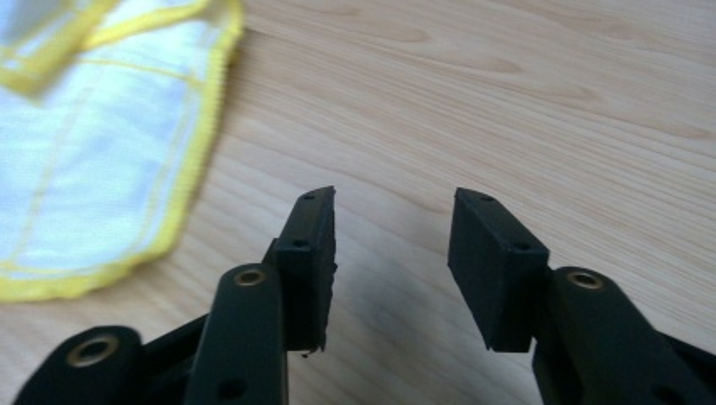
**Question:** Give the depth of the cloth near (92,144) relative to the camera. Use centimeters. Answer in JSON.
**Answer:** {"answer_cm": 13.8}

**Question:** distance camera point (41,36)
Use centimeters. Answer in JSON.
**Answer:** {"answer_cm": 14.0}

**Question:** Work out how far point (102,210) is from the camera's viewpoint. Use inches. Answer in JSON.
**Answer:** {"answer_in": 5.1}

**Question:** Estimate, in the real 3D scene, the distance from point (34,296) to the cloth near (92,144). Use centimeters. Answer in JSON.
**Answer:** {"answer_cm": 5.6}

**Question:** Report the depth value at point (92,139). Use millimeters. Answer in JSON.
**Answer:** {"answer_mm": 139}

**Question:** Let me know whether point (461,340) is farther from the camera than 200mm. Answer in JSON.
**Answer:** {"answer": false}

